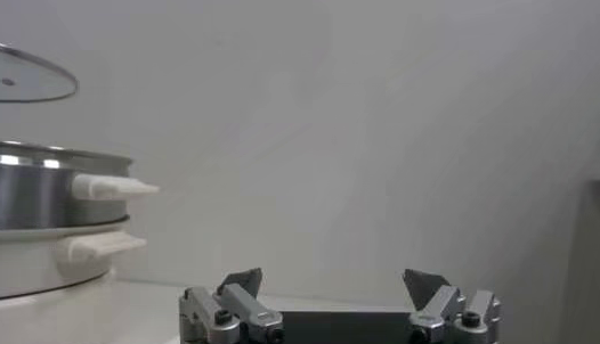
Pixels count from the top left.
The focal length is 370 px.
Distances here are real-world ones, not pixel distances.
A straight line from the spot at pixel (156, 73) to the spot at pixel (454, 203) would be 24 inches long.
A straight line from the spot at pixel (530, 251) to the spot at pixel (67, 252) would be 30 inches long.
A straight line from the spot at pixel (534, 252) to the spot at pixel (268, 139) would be 22 inches long.
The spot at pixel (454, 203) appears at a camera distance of 28 inches.
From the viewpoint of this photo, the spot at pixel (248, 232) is 28 inches away.
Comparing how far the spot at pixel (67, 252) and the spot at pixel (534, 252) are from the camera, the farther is the spot at pixel (534, 252).
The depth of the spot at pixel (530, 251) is 27 inches.
